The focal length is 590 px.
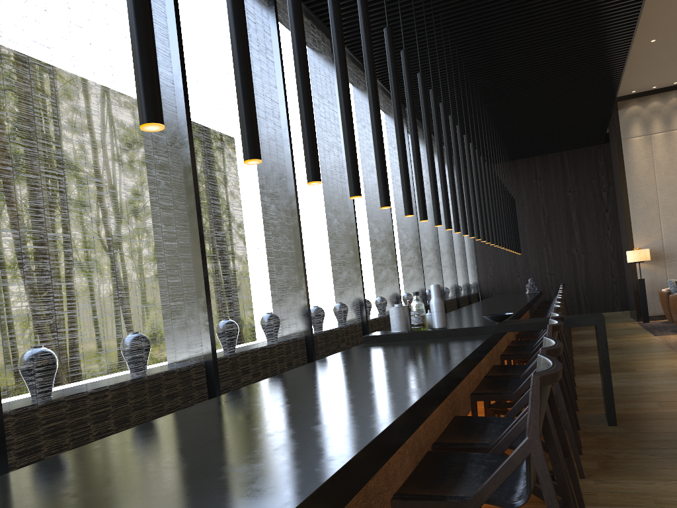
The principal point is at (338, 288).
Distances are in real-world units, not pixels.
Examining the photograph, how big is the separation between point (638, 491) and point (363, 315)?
12.6ft

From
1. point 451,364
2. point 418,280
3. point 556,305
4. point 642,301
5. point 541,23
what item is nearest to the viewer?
point 451,364

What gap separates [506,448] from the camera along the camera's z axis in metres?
2.12

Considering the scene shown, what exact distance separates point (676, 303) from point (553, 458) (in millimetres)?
7778

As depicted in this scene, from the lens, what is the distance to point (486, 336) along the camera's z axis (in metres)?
4.16

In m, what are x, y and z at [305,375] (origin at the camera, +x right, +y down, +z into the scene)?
(-0.18, 0.46, 3.14)

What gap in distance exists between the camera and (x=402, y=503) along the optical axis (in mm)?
1766

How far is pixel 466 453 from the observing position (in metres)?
2.17

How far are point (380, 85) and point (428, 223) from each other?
9.59ft

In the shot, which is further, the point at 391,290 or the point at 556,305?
the point at 391,290

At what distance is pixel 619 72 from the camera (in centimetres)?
871

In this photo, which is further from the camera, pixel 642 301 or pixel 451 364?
pixel 642 301

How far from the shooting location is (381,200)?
132 inches

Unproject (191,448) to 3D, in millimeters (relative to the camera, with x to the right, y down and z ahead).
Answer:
(-442, 479, 1758)

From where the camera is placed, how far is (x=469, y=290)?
13.4m

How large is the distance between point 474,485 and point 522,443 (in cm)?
30

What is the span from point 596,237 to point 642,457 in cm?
1156

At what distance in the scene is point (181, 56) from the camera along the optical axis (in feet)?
12.0

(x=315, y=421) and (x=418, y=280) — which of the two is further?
(x=418, y=280)

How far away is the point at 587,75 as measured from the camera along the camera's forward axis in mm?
8686

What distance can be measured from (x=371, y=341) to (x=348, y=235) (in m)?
2.08

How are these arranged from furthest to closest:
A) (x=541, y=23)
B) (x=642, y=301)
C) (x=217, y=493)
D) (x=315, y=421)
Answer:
1. (x=642, y=301)
2. (x=541, y=23)
3. (x=315, y=421)
4. (x=217, y=493)

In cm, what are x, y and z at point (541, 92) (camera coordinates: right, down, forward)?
(323, -311, 931)
